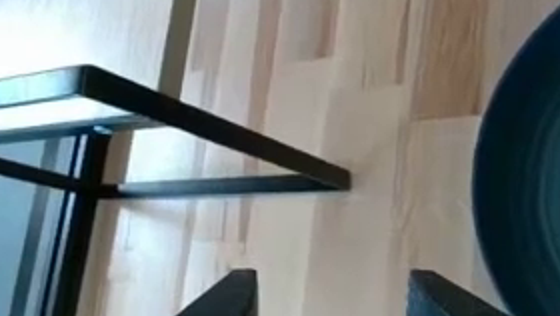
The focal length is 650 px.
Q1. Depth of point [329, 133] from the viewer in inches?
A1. around 14.7 inches

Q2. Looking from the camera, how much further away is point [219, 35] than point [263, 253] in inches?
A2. around 2.9 inches

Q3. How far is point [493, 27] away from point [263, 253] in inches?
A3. around 6.9 inches

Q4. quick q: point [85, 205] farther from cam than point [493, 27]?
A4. yep

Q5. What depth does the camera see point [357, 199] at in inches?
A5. around 13.8 inches

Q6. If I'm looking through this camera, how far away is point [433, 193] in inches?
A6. around 12.8 inches

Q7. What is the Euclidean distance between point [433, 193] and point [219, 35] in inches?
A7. around 7.9 inches

